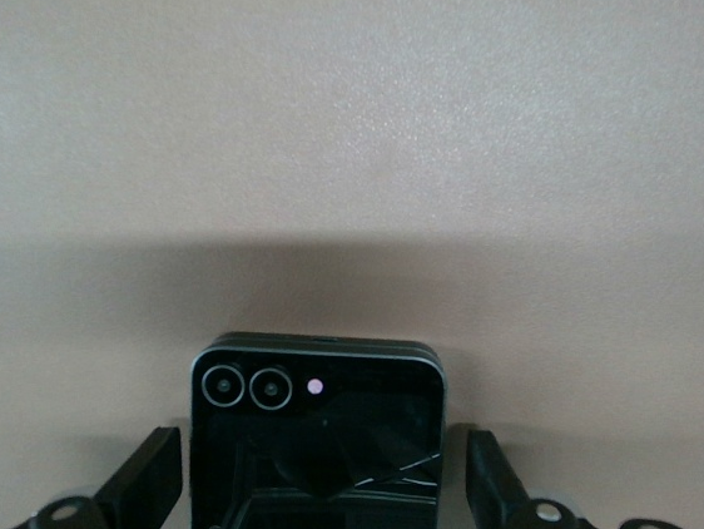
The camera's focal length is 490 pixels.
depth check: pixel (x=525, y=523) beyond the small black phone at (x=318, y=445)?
No.

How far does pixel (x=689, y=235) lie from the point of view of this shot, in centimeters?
13.7 centimeters.

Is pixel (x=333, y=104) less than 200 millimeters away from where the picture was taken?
Yes.

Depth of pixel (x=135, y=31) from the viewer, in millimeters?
136 millimeters.

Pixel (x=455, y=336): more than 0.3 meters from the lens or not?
No.

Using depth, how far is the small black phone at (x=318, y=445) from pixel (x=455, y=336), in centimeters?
5.0 centimeters.

